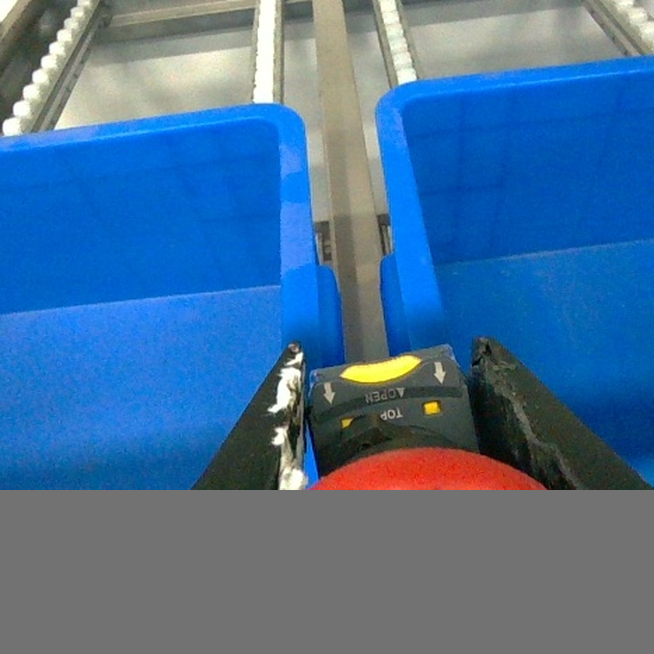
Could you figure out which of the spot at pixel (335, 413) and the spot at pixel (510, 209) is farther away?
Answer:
spot at pixel (510, 209)
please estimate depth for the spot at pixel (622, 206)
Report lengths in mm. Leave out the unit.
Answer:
392
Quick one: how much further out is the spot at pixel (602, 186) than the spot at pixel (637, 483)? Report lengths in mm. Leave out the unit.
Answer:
310
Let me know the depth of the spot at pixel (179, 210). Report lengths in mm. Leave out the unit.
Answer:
369
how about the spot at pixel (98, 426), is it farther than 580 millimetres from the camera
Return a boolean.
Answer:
False
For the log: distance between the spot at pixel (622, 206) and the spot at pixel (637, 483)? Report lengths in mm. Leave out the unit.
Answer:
373
